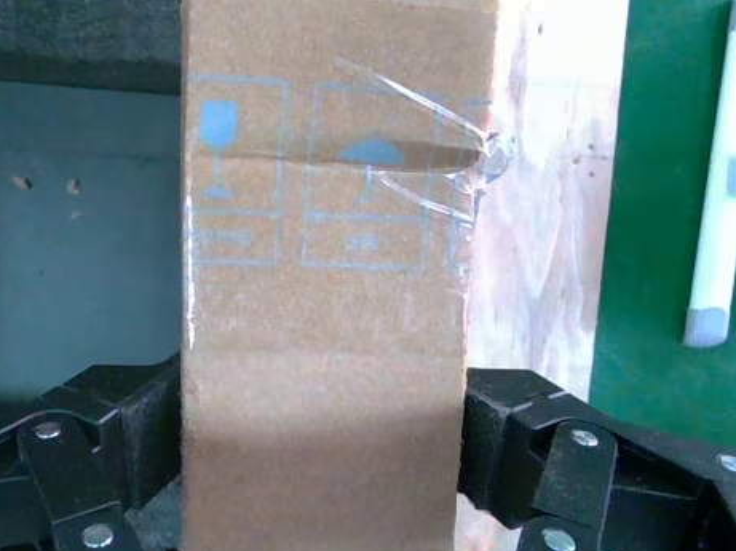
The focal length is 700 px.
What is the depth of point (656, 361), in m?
0.482
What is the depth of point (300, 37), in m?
0.114
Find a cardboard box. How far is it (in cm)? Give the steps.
Pixel: (331, 173)
Edge pixels: (185, 280), (464, 280)
Apparent span = 464 - 185 = 279 px
Real span ≈ 4.8 cm
Depth = focal length · real span / apparent span = 700 · 4.8 / 279 = 12.0 cm
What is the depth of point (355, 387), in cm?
12.3
